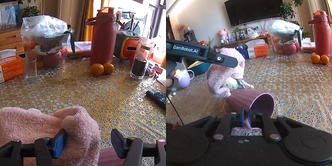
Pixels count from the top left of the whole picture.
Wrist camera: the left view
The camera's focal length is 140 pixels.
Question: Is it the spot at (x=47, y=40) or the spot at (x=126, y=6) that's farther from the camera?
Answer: the spot at (x=126, y=6)

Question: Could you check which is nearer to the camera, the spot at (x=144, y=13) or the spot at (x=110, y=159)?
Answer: the spot at (x=110, y=159)

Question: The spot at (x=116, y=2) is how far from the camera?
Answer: 1573mm

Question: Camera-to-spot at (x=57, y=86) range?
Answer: 456mm

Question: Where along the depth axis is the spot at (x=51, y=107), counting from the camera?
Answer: 370mm

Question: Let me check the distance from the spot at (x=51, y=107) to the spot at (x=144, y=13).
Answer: 2450mm

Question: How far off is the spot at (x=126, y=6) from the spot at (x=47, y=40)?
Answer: 1841mm

